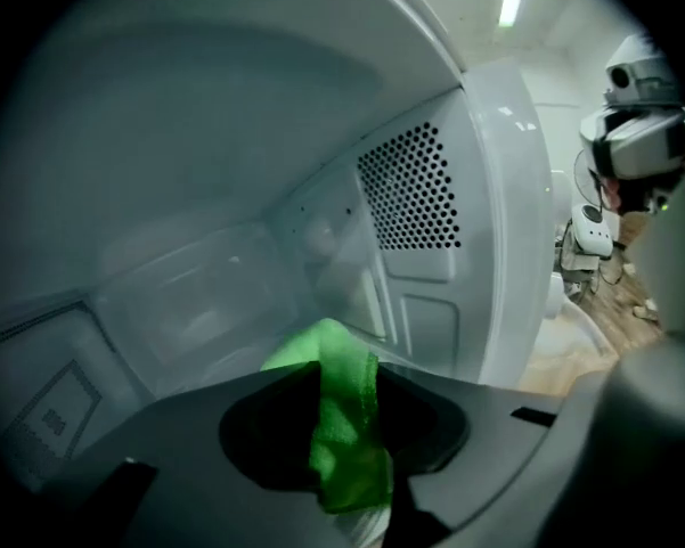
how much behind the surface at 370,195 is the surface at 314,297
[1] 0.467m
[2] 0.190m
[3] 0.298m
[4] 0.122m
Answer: [4]
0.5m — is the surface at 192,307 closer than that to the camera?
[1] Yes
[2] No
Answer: [1]
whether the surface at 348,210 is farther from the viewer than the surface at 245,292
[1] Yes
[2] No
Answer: [2]
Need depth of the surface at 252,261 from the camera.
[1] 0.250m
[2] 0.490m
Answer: [1]
